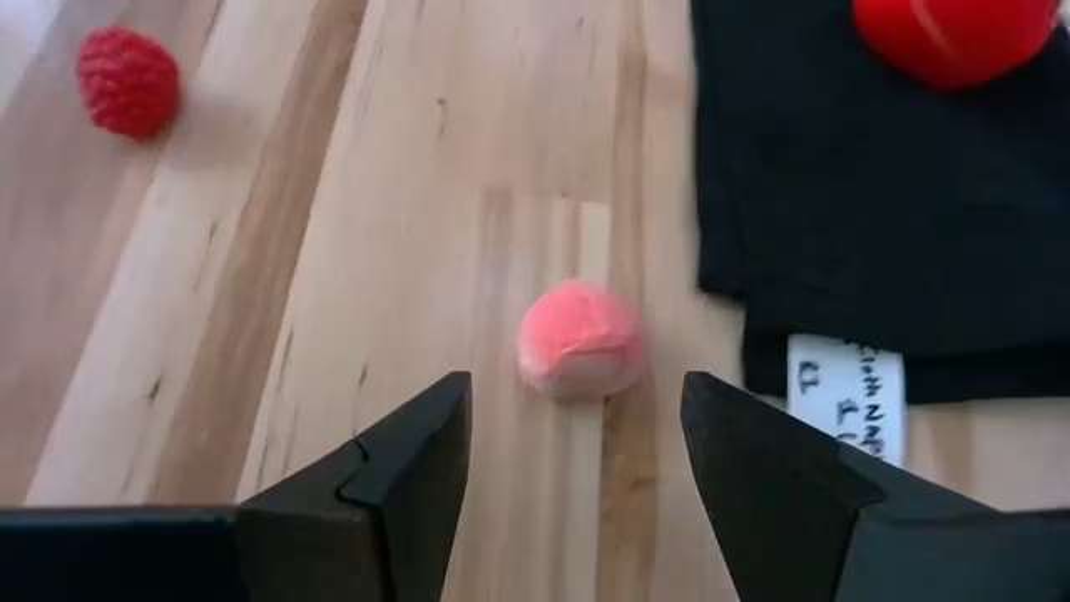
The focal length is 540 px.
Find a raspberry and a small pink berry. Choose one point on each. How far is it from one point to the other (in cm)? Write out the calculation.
Raspberry: at (127, 81), depth ~ 14.2 cm
Small pink berry: at (580, 340), depth ~ 12.3 cm
Difference in the image plane ~ 13.6 cm
Depth difference = 14.2 - 12.3 = 1.9 cm
Distance = sqrt(difference in the image plane**2 + depth difference**2) = sqrt(13.6**2 + 1.9**2) = 13.7 cm
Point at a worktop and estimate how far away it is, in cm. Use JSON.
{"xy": [387, 201], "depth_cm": 16.2}
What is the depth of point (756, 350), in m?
0.157
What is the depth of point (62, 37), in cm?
16.3
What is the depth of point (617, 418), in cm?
15.0
